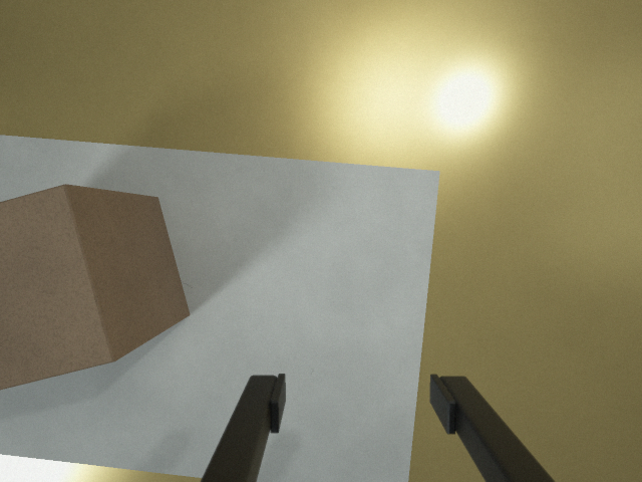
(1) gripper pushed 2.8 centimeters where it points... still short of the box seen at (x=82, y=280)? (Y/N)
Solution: Y
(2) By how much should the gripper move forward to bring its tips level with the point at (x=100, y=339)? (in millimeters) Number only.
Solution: 52
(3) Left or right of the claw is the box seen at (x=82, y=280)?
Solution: left
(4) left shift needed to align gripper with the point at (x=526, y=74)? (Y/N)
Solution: N
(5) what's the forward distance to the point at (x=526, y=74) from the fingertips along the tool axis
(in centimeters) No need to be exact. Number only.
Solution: 15
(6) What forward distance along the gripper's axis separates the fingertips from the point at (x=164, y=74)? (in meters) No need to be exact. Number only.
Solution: 0.15
